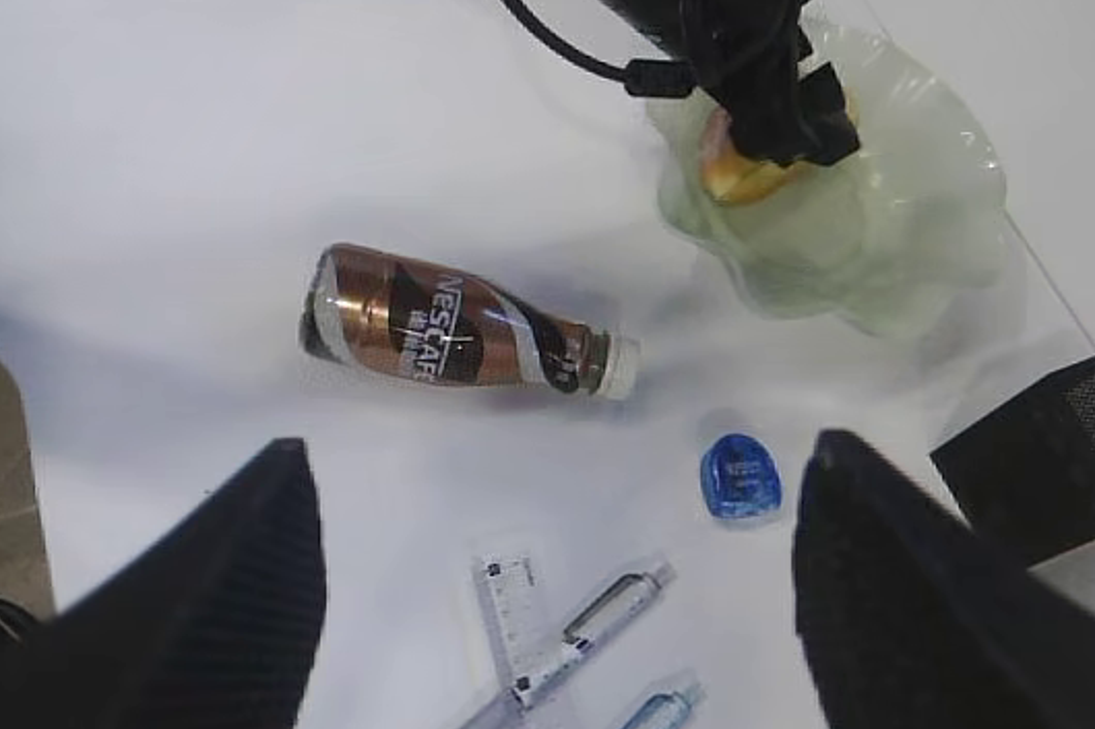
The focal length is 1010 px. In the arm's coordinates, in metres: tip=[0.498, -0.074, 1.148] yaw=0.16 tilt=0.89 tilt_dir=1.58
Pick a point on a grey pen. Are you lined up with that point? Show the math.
Grey pen: pixel (633, 593)
Going straight down, the gripper lands at: (384, 669)
Offset right in the image ~ 0.113 m
Offset up in the image ~ 0.032 m
Image right, in the arm's axes = (cos(yaw), sin(yaw)) = (cos(0.16), sin(0.16)) = (0.987, 0.159)
Image up, in the arm's axes = (-sin(yaw), cos(yaw)) = (-0.159, 0.987)
Move = offset right * image right + offset up * image up = 0.113 * (0.987, 0.159) + 0.032 * (-0.159, 0.987) = (0.106, 0.050) m
Goal = tip + move = (0.498, -0.074) + (0.106, 0.050) = (0.604, -0.024) m
Distance to move = sqrt(0.106**2 + 0.050**2) = 0.117 m
Lined up (within 0.02 m)? 0.117 >= 0.02, so no
